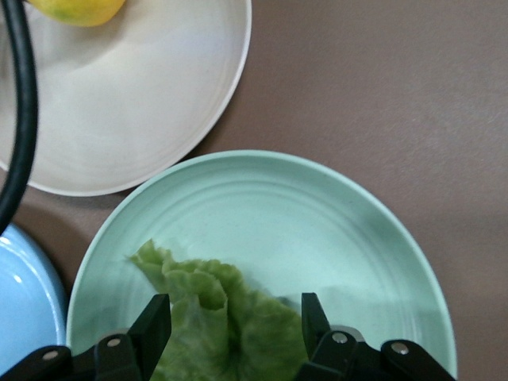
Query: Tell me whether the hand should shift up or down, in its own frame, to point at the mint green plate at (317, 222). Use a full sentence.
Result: For pointing at the mint green plate at (317, 222), the required vertical shift in the gripper's own frame is up.
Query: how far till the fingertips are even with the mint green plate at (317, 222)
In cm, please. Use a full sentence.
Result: The gripper's remaining advance to be level with the mint green plate at (317, 222) is 0.8 centimetres.
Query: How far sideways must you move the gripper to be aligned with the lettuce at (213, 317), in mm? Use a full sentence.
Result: Measured left/right from the fingertips, the lettuce at (213, 317) sits 10 millimetres to the left.
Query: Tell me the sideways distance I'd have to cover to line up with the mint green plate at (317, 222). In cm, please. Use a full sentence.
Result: The side offset from the fingertips to the mint green plate at (317, 222) works out to 4.4 centimetres to the right.
